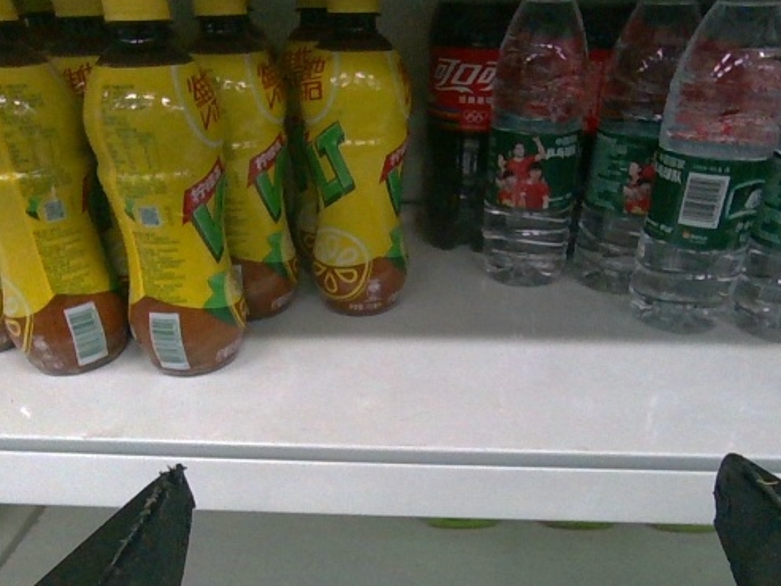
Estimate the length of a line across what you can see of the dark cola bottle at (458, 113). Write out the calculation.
Real span: about 18.5 cm
Edges: (439, 246), (475, 2)
Span in pixels = sqrt((475 - 439)^2 + (246 - 2)^2) = 247 px
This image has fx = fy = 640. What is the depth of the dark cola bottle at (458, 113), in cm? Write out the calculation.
Depth = focal length * real span / span in pixels = 640 * 18.5 / 247 = 47.9 cm
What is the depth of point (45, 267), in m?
0.344
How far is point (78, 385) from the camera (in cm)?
37.0
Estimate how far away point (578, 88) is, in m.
0.418
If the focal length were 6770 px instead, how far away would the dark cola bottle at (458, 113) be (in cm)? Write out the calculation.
Depth = focal length * real span / span in pixels = 6770 * 18.5 / 247 = 507.1 cm
